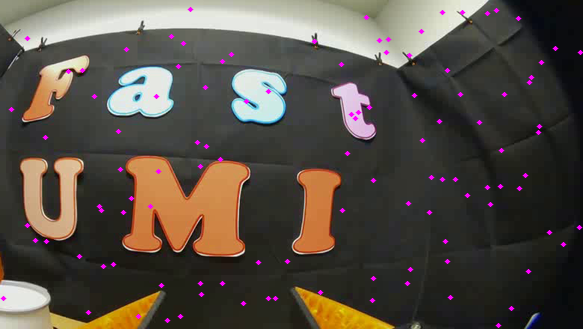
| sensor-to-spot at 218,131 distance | 61.5 cm |
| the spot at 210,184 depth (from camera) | 57.1 cm |
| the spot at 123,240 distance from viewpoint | 47.5 cm |
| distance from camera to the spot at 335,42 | 96.1 cm |
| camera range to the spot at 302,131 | 70.0 cm |
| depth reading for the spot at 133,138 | 54.7 cm |
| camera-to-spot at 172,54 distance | 65.7 cm |
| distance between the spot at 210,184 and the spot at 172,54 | 50.3 cm |
